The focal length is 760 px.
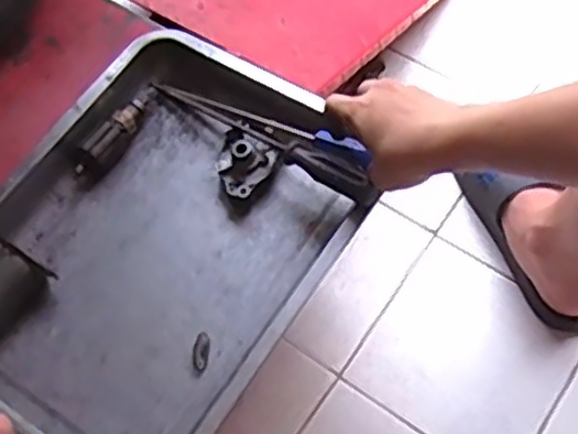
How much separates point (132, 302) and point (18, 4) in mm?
321

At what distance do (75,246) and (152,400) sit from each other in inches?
6.46

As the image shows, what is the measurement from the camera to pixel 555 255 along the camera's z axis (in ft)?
2.447

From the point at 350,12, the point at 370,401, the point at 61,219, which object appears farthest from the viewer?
the point at 350,12

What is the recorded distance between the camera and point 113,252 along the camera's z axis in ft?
2.233

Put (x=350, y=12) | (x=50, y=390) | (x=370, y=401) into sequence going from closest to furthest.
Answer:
(x=50, y=390) < (x=370, y=401) < (x=350, y=12)

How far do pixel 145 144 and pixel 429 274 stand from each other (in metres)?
0.348

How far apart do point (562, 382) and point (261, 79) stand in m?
0.436

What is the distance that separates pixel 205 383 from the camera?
61.5cm

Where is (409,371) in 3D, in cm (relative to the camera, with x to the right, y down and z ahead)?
(12.6, 16.3, 80.7)

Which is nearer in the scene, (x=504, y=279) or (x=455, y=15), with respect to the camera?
(x=504, y=279)

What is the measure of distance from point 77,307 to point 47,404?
86 mm

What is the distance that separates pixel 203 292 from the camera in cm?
66.4

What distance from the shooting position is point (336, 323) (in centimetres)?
82.8

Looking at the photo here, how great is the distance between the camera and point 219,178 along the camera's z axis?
69.6 cm

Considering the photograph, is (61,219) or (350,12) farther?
(350,12)

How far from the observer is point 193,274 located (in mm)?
671

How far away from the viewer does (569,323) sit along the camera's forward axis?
2.679 ft

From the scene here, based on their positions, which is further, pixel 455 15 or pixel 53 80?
pixel 455 15

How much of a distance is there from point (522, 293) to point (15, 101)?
569 mm

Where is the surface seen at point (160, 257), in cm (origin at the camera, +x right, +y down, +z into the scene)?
(-11.5, 3.6, 67.8)

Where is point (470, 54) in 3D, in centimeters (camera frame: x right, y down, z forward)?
(23.6, -21.1, 99.8)

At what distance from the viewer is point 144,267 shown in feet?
2.212
